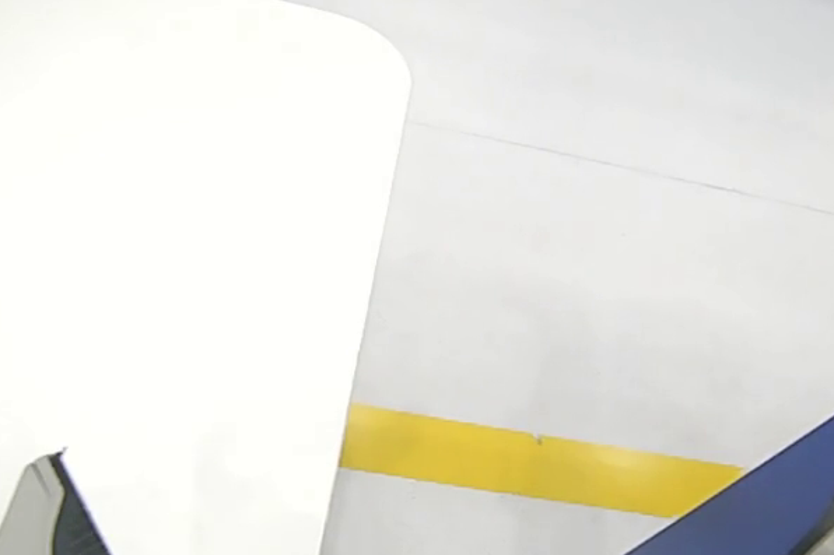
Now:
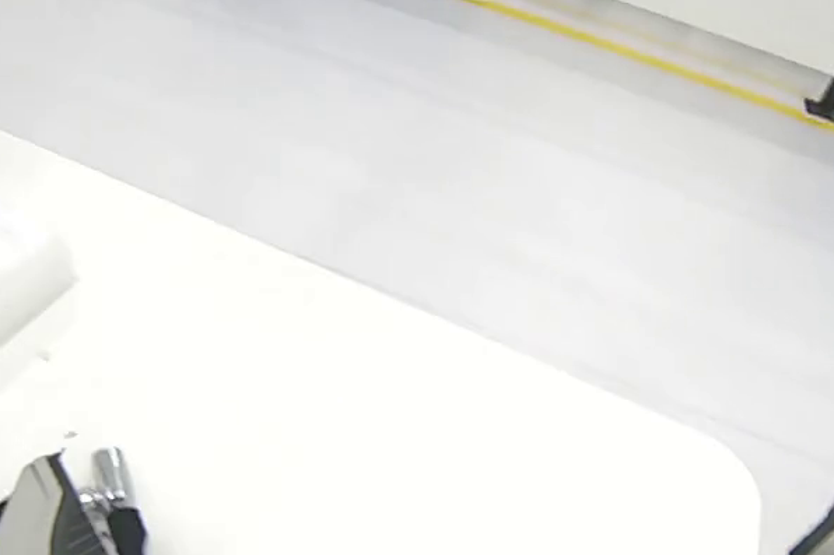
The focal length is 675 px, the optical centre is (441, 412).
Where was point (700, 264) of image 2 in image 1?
out of view
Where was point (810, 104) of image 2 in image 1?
out of view
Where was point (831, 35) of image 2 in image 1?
out of view
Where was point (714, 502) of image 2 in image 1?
[334, 87]
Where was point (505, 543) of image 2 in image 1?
out of view
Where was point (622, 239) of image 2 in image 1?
out of view
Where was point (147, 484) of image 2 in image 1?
out of view
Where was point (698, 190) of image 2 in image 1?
out of view
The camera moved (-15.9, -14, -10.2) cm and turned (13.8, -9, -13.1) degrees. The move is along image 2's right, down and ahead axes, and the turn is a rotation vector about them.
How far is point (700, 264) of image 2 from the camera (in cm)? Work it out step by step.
In image 1: out of view, so can't triangulate
Depth ≈ 176.8 cm
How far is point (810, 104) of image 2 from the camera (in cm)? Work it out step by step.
In image 1: out of view, so can't triangulate
Depth ≈ 262.7 cm
